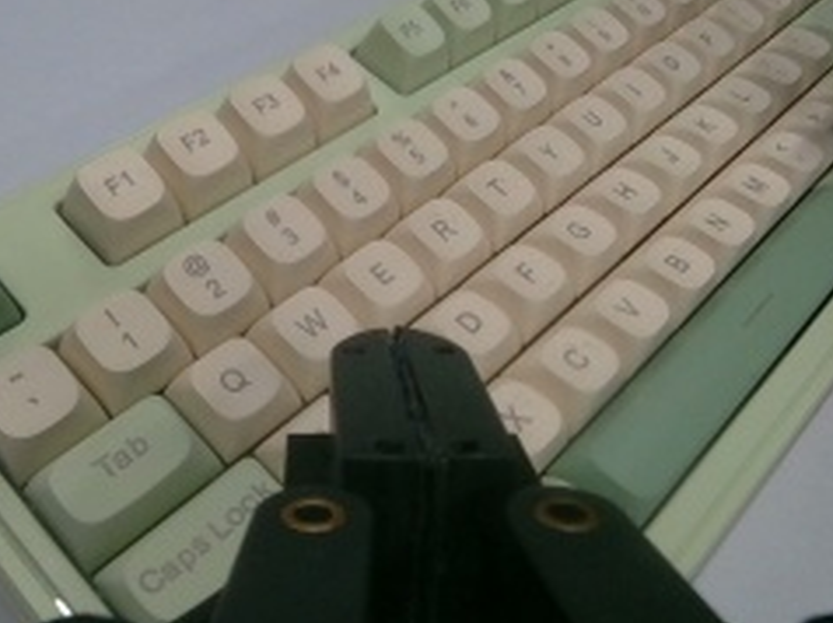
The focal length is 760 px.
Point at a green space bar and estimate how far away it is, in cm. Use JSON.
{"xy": [628, 460], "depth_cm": 13.3}
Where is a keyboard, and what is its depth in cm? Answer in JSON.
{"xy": [554, 173], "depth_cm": 17.0}
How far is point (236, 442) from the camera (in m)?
0.128
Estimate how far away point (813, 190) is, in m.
0.185
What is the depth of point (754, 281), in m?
0.160
